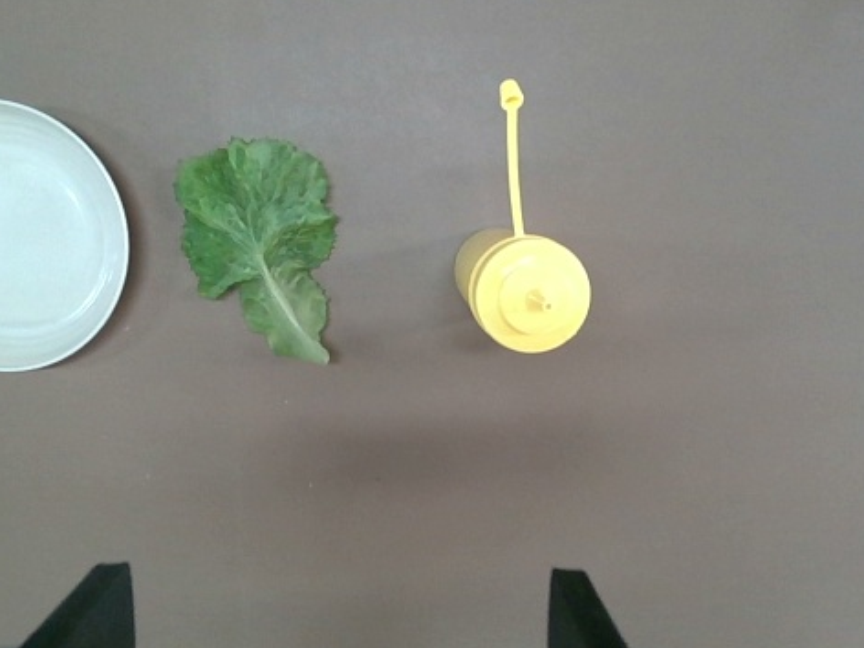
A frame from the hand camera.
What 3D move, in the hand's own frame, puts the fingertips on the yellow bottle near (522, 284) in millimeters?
right: 79, up: 59, forward: 210
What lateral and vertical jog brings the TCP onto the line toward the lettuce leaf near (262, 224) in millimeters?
left: 82, up: 94
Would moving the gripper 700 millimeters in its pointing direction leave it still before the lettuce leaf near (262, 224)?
no
